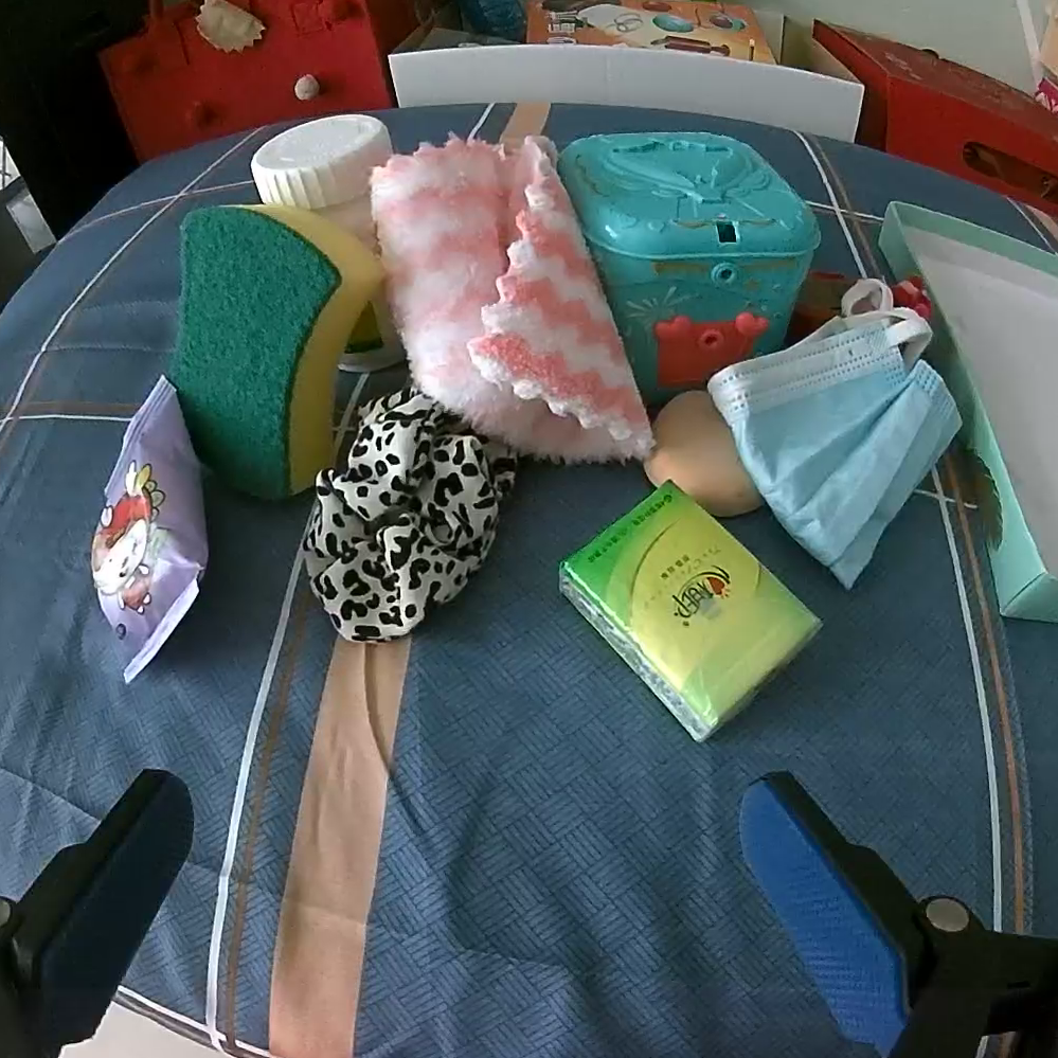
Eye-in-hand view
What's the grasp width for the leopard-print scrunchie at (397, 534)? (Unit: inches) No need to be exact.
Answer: 2 in
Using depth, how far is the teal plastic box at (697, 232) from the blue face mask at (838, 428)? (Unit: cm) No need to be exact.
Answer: 8 cm
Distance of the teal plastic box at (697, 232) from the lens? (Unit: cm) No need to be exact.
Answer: 17 cm
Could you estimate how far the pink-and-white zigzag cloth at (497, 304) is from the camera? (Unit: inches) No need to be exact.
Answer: 7 in
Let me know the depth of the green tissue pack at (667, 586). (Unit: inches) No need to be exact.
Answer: 7 in
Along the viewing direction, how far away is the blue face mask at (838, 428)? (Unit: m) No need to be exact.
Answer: 0.18 m
